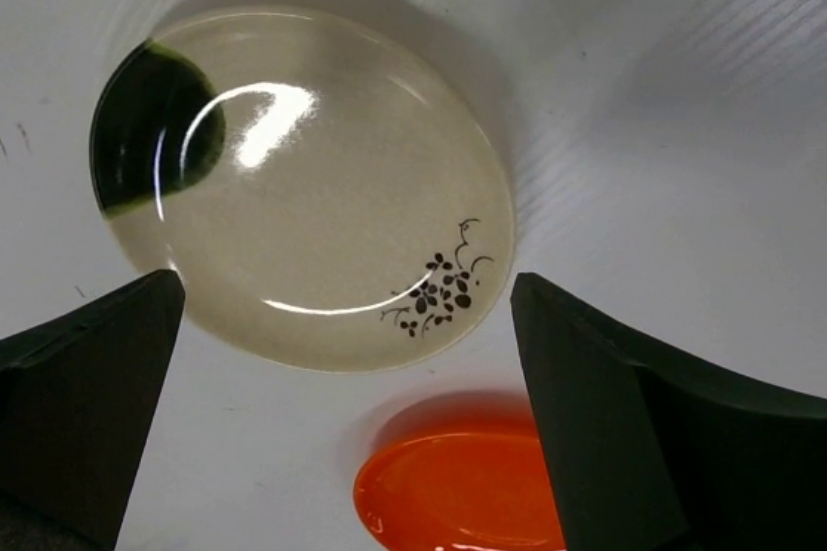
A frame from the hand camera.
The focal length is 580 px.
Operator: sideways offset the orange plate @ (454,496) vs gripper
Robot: right 5.1 centimetres
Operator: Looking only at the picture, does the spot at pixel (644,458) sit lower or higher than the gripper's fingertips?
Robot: lower
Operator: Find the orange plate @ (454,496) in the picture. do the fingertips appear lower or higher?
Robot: higher
